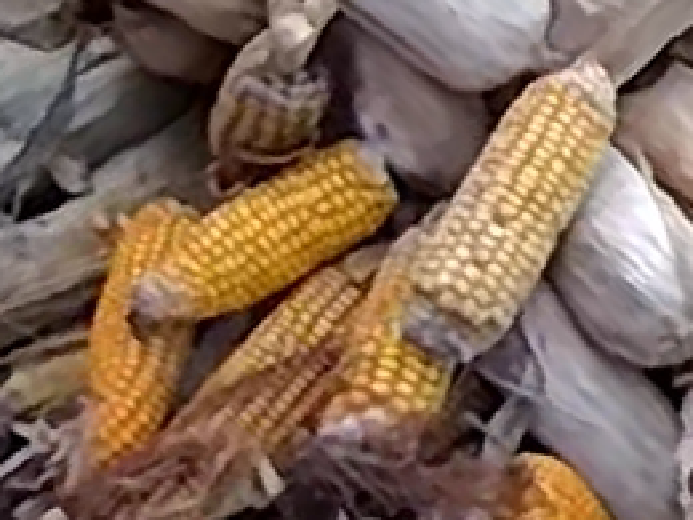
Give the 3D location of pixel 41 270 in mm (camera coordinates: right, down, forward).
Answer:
(-139, 5, 730)

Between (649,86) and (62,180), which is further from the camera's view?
(62,180)

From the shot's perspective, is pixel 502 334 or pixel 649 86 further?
pixel 649 86

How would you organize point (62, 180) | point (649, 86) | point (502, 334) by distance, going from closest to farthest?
point (502, 334), point (649, 86), point (62, 180)

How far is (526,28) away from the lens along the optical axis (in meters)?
0.639

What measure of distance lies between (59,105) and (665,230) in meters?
0.309

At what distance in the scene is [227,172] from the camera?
691 millimetres

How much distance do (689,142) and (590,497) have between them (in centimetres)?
15.6

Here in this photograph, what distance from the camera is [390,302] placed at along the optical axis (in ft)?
2.091

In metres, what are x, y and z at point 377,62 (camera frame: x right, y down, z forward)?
(0.013, -0.082, 0.671)

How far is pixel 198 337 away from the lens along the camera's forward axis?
27.53 inches

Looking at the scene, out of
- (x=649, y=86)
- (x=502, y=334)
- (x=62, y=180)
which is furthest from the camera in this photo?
(x=62, y=180)

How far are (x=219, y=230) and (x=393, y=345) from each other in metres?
0.091

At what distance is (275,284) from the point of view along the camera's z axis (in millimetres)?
673

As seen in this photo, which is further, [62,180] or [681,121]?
[62,180]

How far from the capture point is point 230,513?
622mm

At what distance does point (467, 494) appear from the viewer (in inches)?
24.92

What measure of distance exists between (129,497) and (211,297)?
0.305ft

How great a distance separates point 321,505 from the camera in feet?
2.041

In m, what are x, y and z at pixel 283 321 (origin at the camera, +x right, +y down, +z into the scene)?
(-0.026, 0.026, 0.670)

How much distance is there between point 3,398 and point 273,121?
195mm

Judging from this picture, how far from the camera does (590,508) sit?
0.630 m

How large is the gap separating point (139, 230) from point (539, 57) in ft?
0.627
